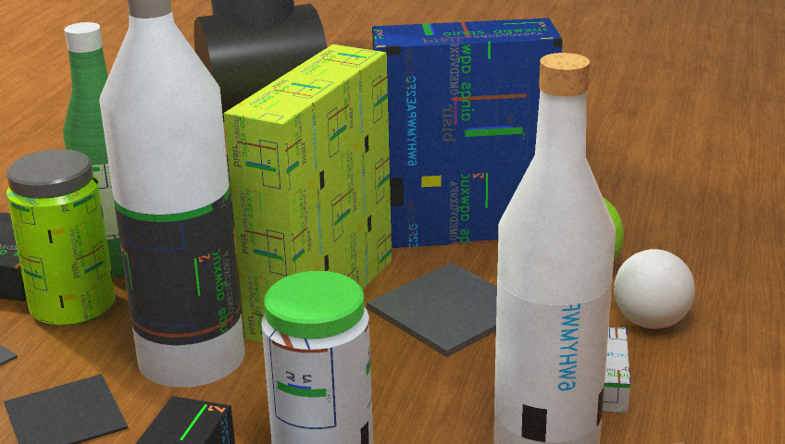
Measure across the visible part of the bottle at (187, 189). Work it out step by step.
Actual size ~ 8.6 cm
Opposite edges: (114, 198), (229, 185)
Size in the image = sqrt((229 - 114)**2 + (198 - 185)**2) = 116 px
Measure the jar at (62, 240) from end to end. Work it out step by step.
Actual size ~ 15.0 cm
Opposite edges: (45, 151), (78, 323)
Size in the image = sqrt((78 - 45)**2 + (323 - 151)**2) = 175 px
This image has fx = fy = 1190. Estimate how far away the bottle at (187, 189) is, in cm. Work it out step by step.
Distance from the camera = focal length * actual size / size in the image = 1190 * 8.6 / 116 = 88.2 cm
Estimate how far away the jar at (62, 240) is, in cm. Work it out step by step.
Distance from the camera = focal length * actual size / size in the image = 1190 * 15.0 / 175 = 102.0 cm
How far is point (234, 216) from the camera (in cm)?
95.2
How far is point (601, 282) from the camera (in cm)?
76.6
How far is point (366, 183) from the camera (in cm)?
103.7
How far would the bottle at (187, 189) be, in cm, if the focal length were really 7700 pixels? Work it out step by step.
Distance from the camera = focal length * actual size / size in the image = 7700 * 8.6 / 116 = 570.9 cm
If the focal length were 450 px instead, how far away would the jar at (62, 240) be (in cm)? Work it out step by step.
Distance from the camera = focal length * actual size / size in the image = 450 * 15.0 / 175 = 38.6 cm
